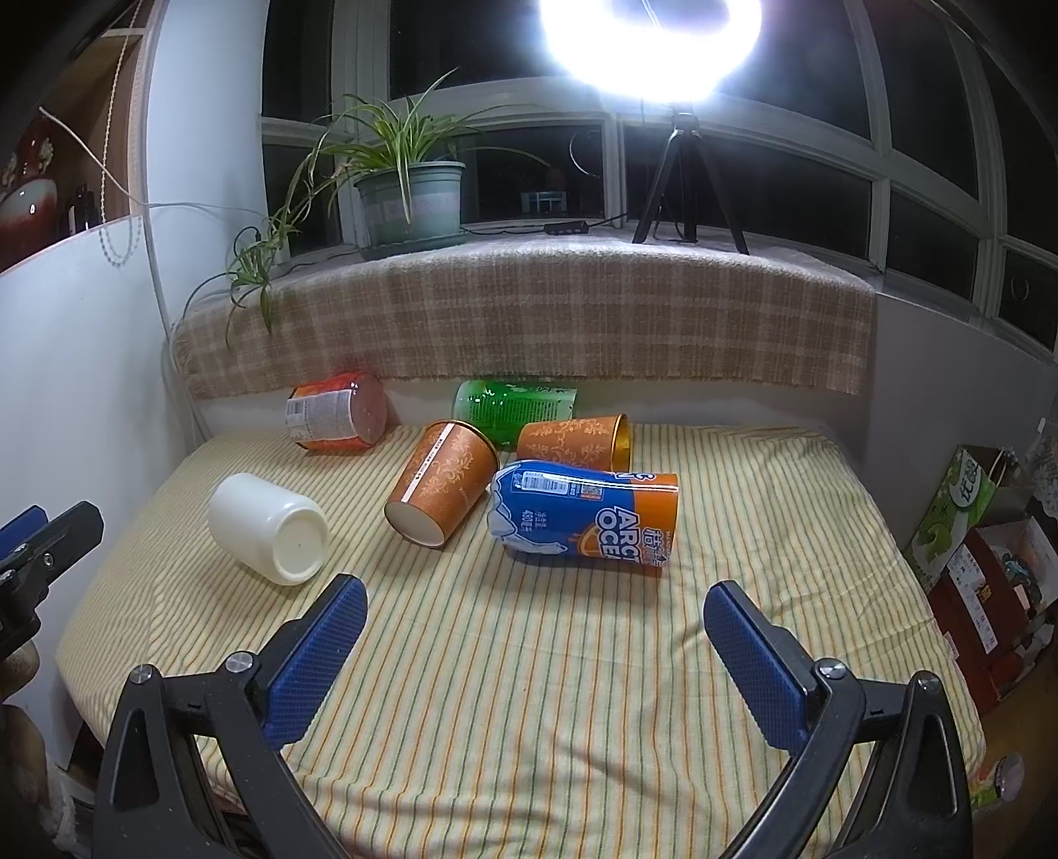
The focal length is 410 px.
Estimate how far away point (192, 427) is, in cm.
48.5
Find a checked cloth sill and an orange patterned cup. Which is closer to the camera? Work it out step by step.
Checked cloth sill: at (529, 318), depth ≈ 37.7 cm
Orange patterned cup: at (442, 493), depth ≈ 28.1 cm
Depths: 28.1 < 37.7
Closer to the camera: orange patterned cup
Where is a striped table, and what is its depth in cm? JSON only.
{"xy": [529, 694], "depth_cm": 20.1}
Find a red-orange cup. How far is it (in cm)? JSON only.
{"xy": [334, 413], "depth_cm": 37.9}
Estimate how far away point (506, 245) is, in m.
0.369
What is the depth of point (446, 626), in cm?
24.2
